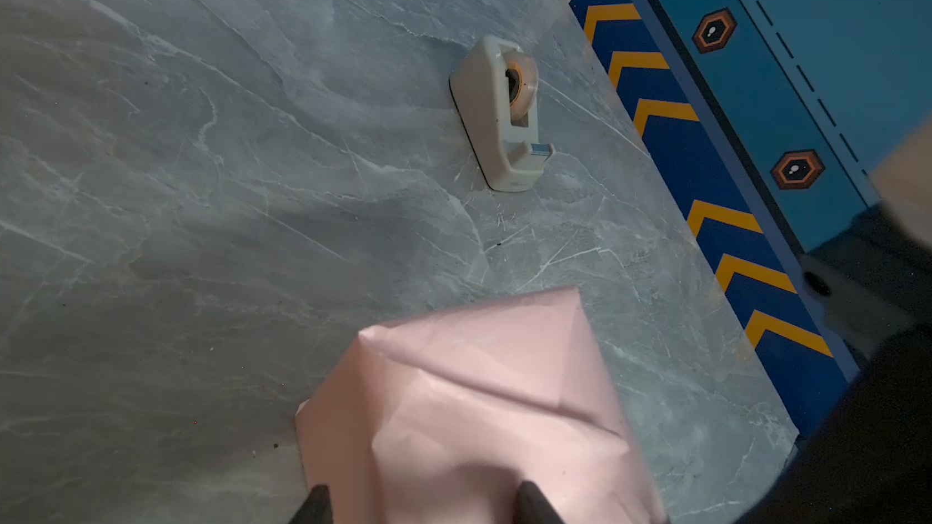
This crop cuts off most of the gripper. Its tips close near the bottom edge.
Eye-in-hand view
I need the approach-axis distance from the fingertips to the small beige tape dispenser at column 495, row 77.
Projected onto the approach axis, the distance from the fingertips to the small beige tape dispenser at column 495, row 77 comes to 28.7 centimetres.
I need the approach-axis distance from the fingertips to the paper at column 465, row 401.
Projected onto the approach axis, the distance from the fingertips to the paper at column 465, row 401 comes to 0.9 centimetres.
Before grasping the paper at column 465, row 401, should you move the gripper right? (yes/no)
Yes.
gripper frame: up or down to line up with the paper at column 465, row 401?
To aim directly at the paper at column 465, row 401, the end effector must shift, in its own frame, up.
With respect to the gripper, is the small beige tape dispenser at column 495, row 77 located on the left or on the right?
Measured against the claw, the small beige tape dispenser at column 495, row 77 lies right.
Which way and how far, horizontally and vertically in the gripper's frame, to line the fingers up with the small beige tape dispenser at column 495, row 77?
Aligning the claw with the small beige tape dispenser at column 495, row 77 in the gripper's own frame takes 6.3 centimetres right and 9.7 centimetres up.
